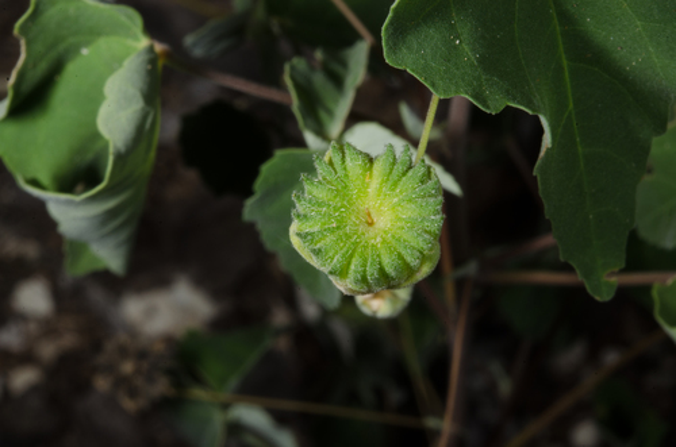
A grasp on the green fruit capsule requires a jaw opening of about 1.5 centimetres.
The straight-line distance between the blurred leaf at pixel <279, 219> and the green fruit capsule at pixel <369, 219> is 2.5 centimetres.
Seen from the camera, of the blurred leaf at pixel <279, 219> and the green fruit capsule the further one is the blurred leaf.
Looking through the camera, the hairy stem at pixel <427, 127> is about 9.0 centimetres away.
